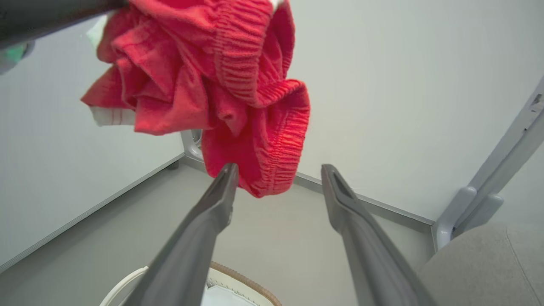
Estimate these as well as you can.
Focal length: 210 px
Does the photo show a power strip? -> no
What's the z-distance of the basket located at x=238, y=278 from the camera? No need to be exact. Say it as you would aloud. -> thirty-nine centimetres
